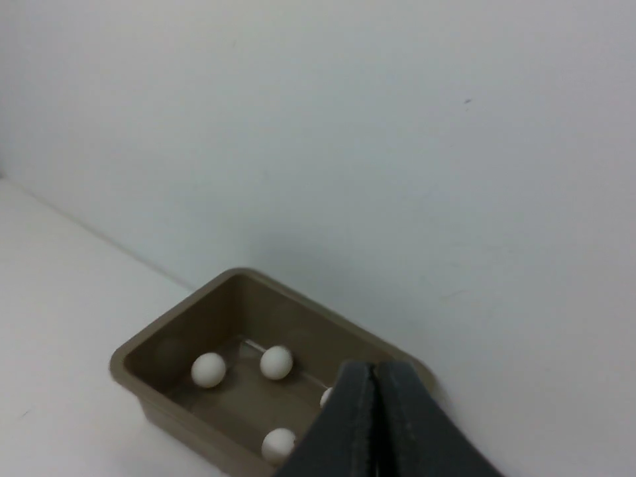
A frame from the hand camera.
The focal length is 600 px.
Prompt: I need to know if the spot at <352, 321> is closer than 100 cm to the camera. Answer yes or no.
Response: Yes

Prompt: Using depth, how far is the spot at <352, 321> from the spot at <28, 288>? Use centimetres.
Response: Roughly 44.6 cm

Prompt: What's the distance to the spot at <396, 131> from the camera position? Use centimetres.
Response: Roughly 58.8 cm

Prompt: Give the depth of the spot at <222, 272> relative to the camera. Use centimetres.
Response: Roughly 84.2 cm

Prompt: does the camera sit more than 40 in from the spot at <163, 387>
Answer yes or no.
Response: No

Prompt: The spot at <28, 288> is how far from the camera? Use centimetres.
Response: Roughly 84.4 cm

